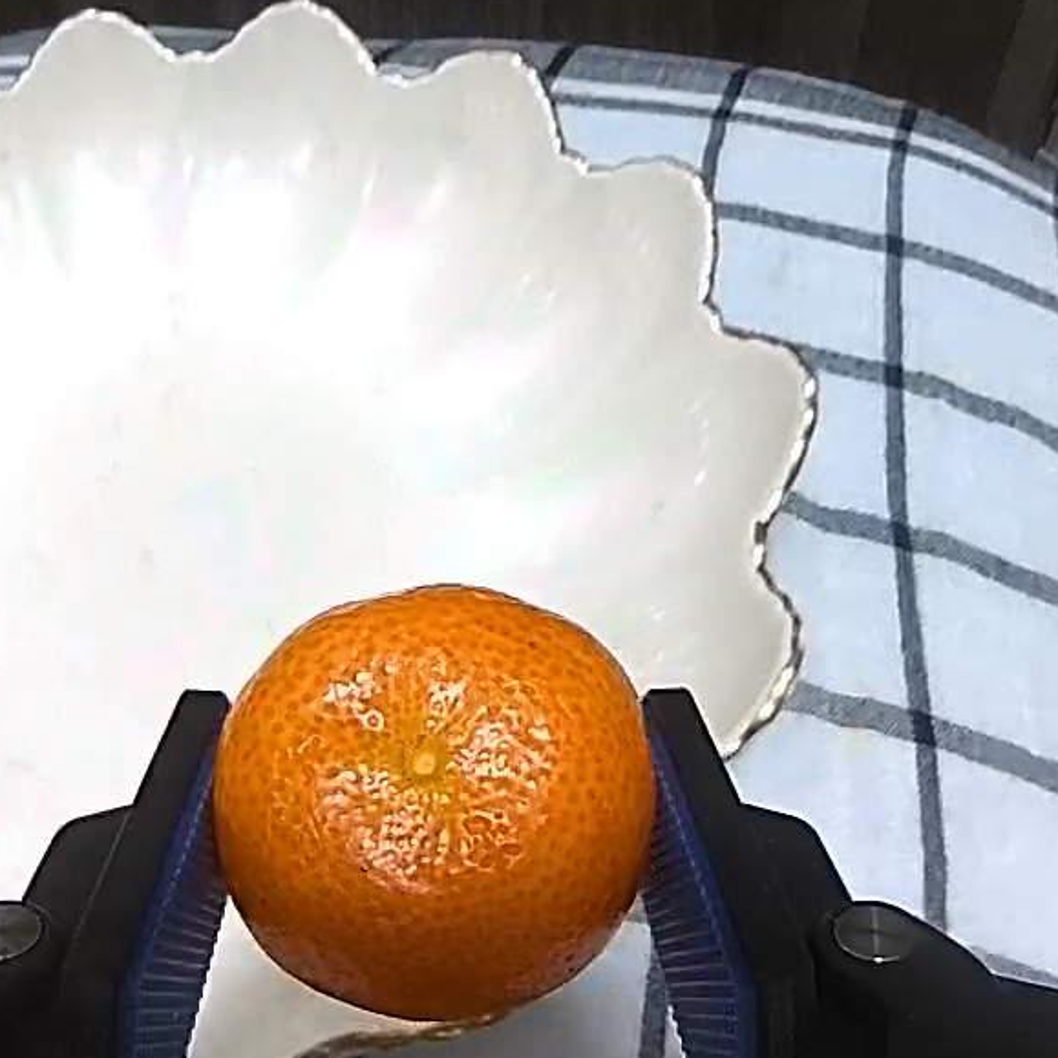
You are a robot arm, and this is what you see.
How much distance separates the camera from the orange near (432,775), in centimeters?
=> Approx. 9.0 centimeters.
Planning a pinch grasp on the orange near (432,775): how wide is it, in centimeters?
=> Approx. 3.9 centimeters.
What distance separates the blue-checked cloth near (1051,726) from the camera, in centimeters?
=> Approx. 22.4 centimeters.
